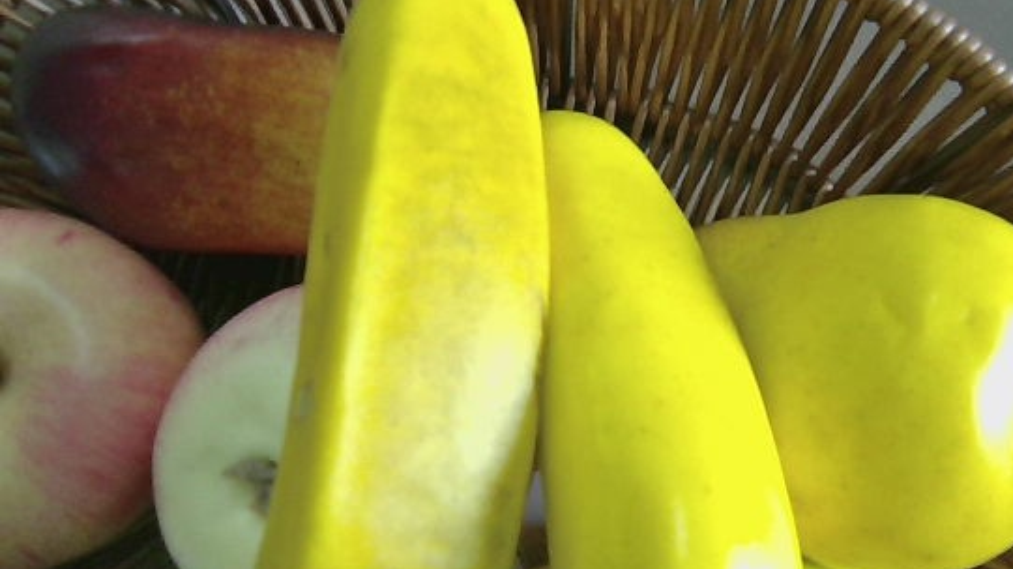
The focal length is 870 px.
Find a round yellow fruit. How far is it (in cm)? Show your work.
Position in the image: (909, 324)
Opposite edges: (863, 197), (983, 560)
Size in the image = sqrt((983 - 863)^2 + (560 - 197)^2) = 382 px
Actual size ≈ 7.2 cm
Distance from the camera = focal length * actual size / size in the image = 870 * 7.2 / 382 = 16.4 cm
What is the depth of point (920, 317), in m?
0.150
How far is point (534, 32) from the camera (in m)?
0.221
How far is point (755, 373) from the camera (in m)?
0.162
